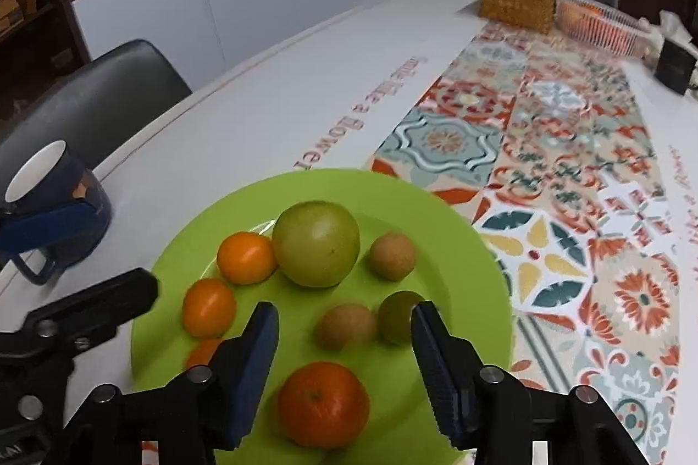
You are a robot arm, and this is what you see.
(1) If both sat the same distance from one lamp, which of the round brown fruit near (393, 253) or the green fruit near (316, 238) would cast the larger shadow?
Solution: The green fruit.
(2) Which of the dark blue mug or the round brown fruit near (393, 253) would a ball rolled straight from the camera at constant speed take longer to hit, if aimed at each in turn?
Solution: The round brown fruit.
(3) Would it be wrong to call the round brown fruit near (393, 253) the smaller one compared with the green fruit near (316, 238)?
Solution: No.
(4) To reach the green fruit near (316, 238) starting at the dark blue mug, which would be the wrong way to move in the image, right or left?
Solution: Left.
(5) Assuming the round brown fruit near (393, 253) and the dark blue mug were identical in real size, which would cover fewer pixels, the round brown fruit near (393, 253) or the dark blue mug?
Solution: The round brown fruit.
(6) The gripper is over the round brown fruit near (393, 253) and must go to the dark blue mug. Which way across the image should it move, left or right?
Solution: Left.
